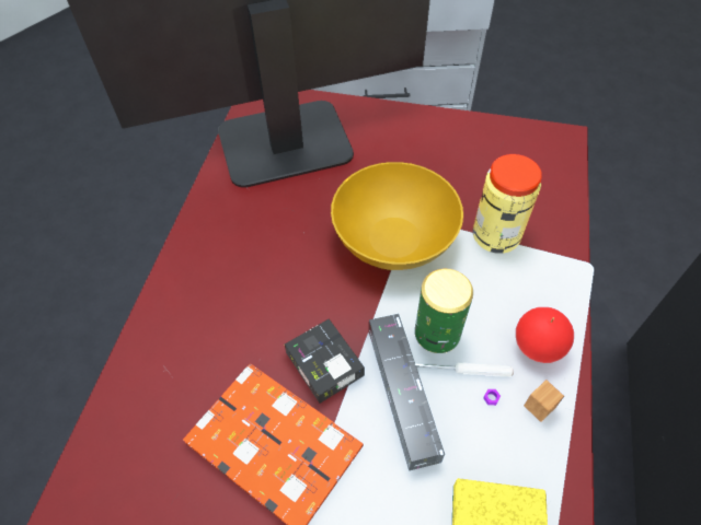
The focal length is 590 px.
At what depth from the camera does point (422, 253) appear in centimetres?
92.2

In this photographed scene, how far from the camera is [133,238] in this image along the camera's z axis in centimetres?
190.2

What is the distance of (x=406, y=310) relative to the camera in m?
0.87

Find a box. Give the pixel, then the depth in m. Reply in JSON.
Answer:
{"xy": [324, 360], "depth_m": 0.797}

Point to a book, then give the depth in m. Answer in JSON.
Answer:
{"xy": [274, 446], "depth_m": 0.748}

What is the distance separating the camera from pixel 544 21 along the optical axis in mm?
2550

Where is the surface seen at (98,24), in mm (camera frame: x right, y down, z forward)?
(-338, -319, 796)

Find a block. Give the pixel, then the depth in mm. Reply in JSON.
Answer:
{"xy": [543, 400], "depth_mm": 748}

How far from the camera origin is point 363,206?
95.9cm

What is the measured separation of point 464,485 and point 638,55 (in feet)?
7.49

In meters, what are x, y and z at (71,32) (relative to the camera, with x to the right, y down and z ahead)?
(-1.190, -0.985, 2.537)

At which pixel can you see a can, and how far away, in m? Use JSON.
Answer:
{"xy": [443, 310], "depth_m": 0.735}

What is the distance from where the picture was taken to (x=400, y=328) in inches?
32.04

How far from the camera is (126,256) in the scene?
186.3 cm

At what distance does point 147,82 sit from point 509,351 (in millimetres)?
661

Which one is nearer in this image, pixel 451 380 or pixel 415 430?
pixel 415 430

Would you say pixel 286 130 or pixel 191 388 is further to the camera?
pixel 286 130

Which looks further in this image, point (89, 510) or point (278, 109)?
point (278, 109)

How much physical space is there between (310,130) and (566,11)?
2012 millimetres

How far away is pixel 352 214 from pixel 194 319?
0.29 meters

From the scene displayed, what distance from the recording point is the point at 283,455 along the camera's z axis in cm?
74.1
